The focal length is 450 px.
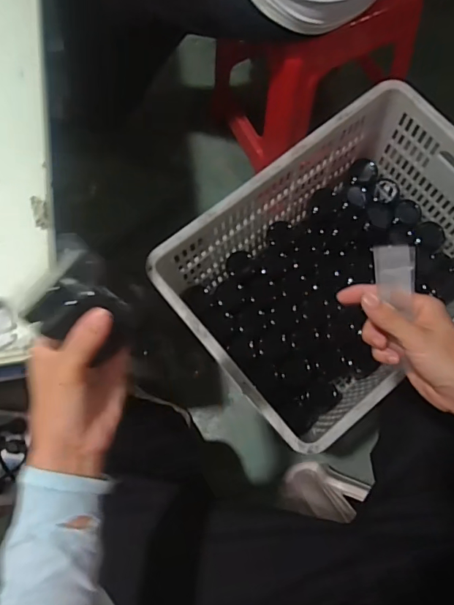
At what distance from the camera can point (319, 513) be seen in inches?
27.85

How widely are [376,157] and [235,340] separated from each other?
51.2 centimetres

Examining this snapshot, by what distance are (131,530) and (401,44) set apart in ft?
2.880

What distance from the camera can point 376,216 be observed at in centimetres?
97.8

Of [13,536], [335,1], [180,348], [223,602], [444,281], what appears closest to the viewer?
[13,536]

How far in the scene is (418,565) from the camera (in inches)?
17.49

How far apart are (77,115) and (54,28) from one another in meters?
0.167

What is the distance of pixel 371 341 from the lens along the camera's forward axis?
385 mm

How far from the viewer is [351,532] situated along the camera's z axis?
0.480 metres

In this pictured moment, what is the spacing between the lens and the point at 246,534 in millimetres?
492

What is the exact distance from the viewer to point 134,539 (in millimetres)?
531

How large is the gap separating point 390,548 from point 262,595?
14.0cm

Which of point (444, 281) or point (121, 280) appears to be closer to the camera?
point (444, 281)

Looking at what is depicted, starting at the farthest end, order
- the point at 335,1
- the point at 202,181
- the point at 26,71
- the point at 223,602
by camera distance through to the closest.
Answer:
the point at 202,181 → the point at 335,1 → the point at 26,71 → the point at 223,602

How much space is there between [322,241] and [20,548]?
843 millimetres

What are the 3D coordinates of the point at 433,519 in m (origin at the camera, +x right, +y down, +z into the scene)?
(0.217, 0.227, 0.452)

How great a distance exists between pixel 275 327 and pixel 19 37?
625mm

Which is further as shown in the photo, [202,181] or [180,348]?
[202,181]

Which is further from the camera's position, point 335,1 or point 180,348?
point 180,348

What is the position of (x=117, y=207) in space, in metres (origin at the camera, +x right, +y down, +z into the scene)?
(-0.265, -0.234, 1.136)

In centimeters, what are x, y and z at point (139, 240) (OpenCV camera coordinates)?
(-22.5, -16.1, 120.4)

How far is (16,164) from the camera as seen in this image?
0.527m

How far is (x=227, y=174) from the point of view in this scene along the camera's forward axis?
114.6 cm
